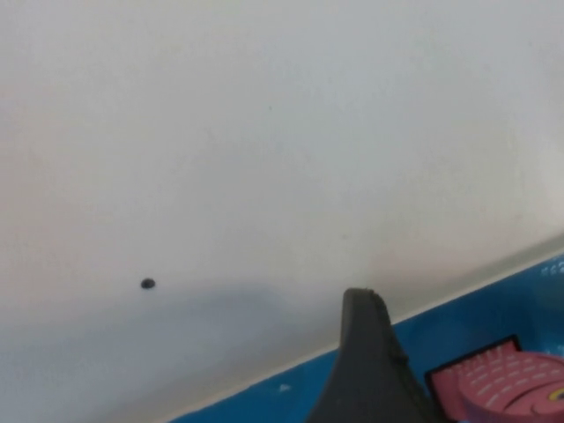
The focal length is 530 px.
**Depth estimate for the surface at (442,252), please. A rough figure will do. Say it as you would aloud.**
thirteen centimetres

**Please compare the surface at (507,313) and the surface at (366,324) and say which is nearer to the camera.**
the surface at (366,324)

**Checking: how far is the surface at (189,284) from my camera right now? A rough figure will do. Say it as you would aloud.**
thirteen centimetres

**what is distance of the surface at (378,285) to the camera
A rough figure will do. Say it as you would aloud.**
thirteen centimetres

